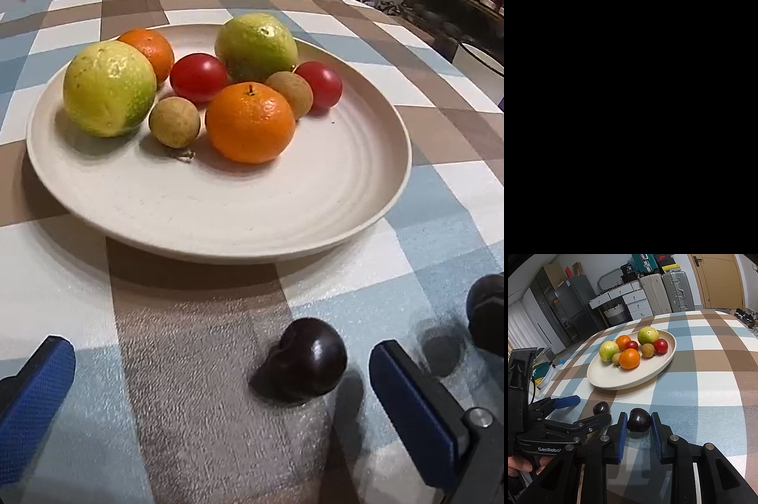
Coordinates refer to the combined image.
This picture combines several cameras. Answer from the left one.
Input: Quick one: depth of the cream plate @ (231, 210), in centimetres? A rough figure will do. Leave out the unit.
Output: 15
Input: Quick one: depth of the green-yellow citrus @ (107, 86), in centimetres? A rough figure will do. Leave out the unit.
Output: 14
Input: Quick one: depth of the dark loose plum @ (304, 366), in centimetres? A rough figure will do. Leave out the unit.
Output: 10
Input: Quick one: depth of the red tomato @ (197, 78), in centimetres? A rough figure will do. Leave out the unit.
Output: 18
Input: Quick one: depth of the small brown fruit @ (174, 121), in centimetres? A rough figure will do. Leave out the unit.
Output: 16
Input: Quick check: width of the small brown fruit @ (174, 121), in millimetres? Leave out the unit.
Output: 25
